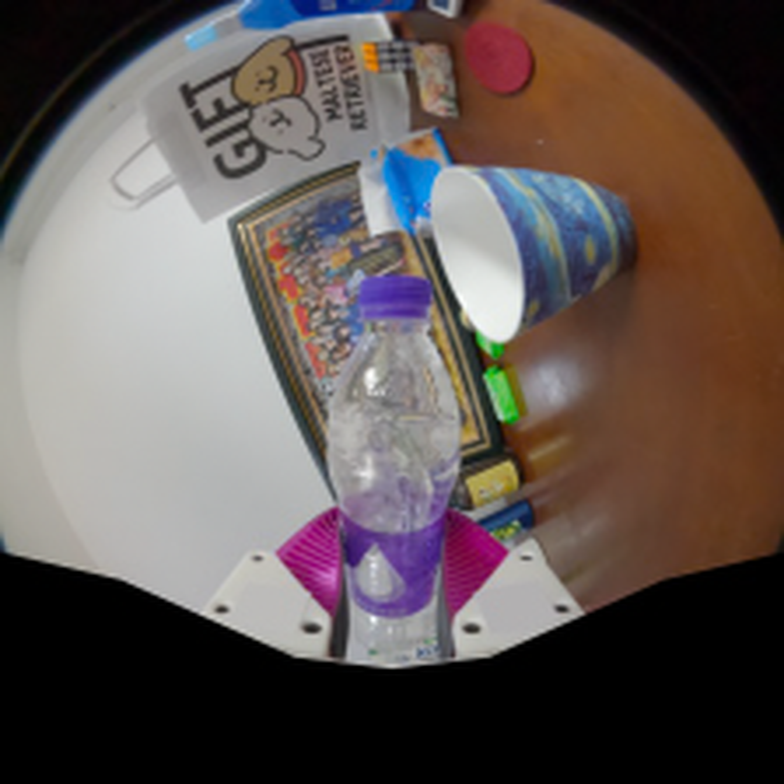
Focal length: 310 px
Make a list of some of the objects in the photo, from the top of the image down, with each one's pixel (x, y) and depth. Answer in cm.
- blue patterned paper cup: [519, 246], 9.9 cm
- framed group picture: [306, 253], 48.8 cm

